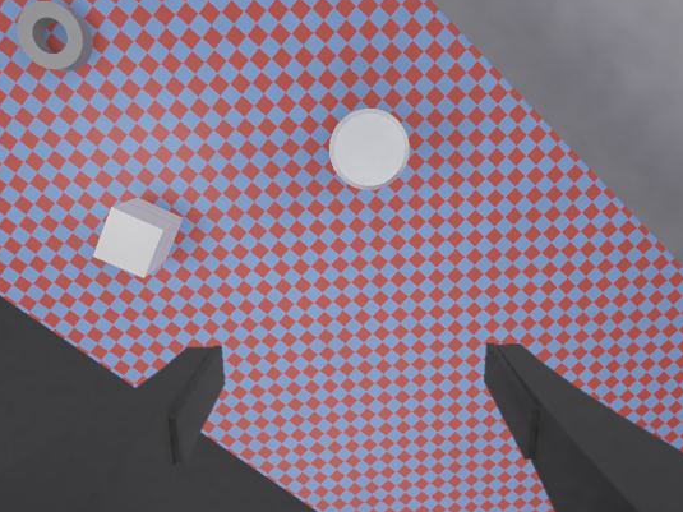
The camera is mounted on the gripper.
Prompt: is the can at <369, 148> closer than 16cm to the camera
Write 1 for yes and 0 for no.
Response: 0

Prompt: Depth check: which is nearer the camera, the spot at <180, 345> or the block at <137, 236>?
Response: block at <137, 236>

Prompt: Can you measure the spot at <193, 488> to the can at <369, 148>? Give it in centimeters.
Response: 171.5

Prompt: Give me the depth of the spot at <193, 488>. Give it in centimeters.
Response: 170.3

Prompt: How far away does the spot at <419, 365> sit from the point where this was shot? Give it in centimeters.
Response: 56.4

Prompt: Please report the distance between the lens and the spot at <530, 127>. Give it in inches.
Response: 19.1

